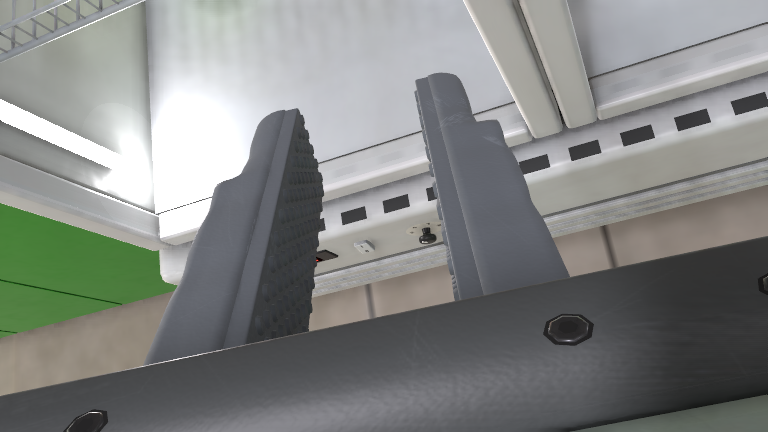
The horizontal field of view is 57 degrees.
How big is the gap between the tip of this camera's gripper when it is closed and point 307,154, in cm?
1.7

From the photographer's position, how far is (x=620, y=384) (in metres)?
0.061

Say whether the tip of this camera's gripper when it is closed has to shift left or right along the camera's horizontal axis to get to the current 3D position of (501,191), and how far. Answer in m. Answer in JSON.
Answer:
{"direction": "right", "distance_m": 0.024}

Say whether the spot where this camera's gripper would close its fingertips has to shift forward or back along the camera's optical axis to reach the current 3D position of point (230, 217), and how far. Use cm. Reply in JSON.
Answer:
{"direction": "back", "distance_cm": 5.3}

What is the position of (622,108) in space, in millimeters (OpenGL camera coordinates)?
(266, 120, -784)

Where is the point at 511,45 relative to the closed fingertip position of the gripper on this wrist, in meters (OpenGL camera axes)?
(0.118, 0.130, -0.439)

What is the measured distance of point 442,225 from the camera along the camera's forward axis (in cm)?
12.3

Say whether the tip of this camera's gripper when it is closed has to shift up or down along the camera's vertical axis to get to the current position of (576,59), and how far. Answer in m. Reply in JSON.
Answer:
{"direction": "up", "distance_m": 0.127}

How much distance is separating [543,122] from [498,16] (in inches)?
9.18

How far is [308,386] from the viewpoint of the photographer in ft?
0.231

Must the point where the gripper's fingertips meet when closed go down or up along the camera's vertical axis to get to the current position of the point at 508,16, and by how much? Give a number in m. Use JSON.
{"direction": "up", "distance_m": 0.144}

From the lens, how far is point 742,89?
30.51 inches

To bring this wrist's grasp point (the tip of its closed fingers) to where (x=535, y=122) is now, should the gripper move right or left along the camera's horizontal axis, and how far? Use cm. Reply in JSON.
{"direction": "right", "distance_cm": 17.3}

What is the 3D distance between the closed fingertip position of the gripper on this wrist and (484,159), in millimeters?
62

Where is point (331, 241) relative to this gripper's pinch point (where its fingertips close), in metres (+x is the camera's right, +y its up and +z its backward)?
(-0.066, -0.056, -0.760)

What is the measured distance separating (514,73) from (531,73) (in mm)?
18

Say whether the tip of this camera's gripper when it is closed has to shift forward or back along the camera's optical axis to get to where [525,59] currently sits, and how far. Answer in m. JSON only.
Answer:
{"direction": "forward", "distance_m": 0.466}

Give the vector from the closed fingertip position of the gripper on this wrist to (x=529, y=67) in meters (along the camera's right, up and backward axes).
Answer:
(0.142, 0.119, -0.481)

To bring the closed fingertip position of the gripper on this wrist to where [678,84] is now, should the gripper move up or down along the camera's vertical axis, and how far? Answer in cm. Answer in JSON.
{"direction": "up", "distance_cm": 12.0}
